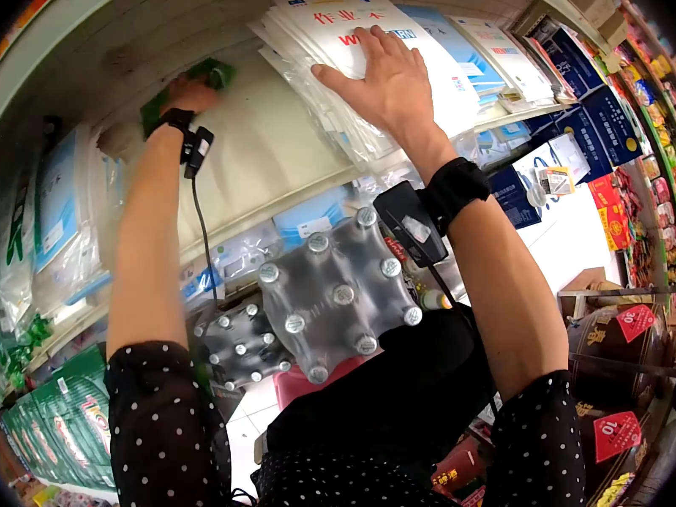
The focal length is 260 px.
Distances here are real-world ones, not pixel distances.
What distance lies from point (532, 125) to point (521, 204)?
0.64m

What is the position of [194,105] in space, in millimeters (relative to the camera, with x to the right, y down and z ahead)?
(-234, -242, 328)

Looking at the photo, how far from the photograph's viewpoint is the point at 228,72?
13.31 inches

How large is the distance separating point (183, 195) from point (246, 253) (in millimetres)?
277

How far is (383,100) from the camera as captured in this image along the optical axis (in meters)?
0.20

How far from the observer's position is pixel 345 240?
34.7 centimetres

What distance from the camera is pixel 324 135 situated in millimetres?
364

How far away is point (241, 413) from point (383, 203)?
0.88 metres

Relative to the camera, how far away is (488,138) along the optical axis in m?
0.73

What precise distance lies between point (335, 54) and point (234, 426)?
1.03 metres

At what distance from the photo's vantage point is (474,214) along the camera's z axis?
17.0 cm

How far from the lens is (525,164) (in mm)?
554

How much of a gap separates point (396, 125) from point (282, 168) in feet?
0.67

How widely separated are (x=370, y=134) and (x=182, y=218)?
0.898ft

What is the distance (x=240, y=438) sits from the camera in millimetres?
702

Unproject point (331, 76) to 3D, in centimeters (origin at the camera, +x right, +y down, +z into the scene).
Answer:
(-0.6, -17.0, 20.9)

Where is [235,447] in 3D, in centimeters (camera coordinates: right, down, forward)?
(-36.9, 69.6, 69.0)

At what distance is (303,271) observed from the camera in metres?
0.37
